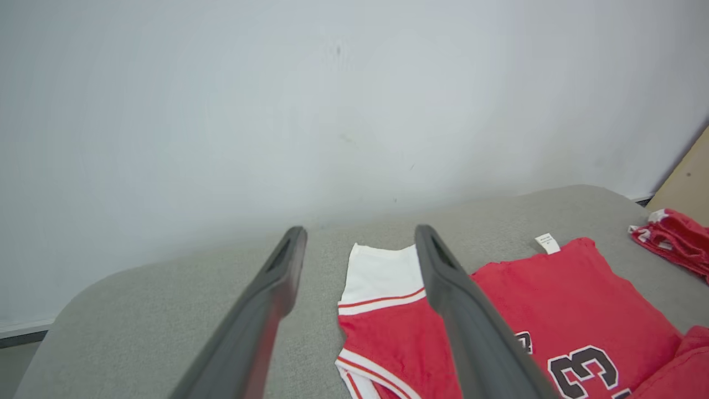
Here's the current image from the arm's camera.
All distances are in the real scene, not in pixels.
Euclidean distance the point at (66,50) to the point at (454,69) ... 63.2 cm
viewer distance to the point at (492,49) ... 54.6 cm
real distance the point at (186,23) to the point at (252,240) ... 42.1 cm
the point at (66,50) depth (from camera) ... 35.5 cm
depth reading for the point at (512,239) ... 43.1 cm
